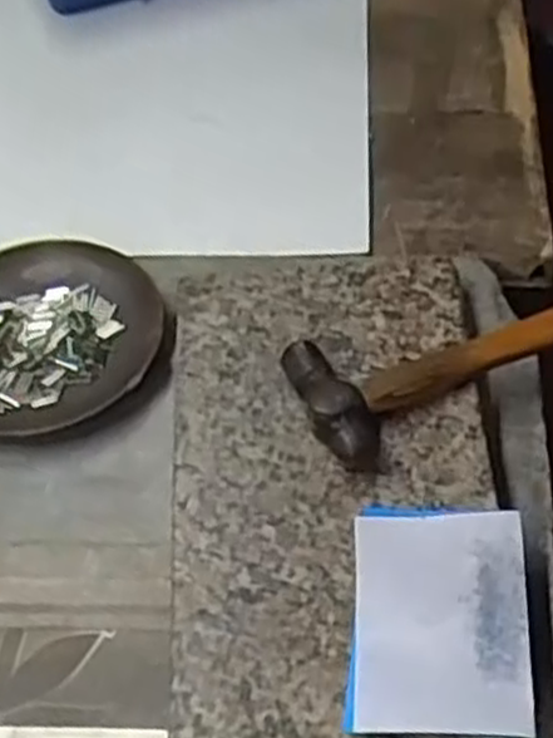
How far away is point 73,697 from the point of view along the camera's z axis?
0.377 metres

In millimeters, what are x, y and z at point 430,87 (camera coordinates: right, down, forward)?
(96, -173, 603)

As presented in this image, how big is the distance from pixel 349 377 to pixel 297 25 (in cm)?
31.9

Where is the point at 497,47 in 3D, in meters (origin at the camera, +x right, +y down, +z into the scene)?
(0.142, -0.206, 0.626)

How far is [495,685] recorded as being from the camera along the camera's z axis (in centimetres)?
33.3

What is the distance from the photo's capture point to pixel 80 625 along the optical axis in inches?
15.62

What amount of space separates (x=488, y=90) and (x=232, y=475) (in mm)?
322

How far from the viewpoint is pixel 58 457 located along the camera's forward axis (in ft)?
1.477

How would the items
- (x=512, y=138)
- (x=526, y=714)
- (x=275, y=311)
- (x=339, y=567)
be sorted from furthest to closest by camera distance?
(x=512, y=138), (x=275, y=311), (x=339, y=567), (x=526, y=714)

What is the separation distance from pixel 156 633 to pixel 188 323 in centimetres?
14.7

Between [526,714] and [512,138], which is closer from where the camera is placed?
[526,714]

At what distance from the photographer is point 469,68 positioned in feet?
2.011

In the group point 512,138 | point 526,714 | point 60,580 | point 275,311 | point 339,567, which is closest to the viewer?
point 526,714

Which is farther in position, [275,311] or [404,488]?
[275,311]

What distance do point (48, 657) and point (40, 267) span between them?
21.1 centimetres

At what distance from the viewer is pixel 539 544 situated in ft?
1.302

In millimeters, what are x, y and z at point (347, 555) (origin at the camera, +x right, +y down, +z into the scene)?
(28, 74, 375)

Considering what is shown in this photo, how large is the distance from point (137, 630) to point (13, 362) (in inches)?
6.10

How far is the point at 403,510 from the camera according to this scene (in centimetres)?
38.5

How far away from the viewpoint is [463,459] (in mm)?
396

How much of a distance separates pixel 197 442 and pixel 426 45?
0.364 meters

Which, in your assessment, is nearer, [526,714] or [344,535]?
[526,714]

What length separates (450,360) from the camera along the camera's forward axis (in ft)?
1.365
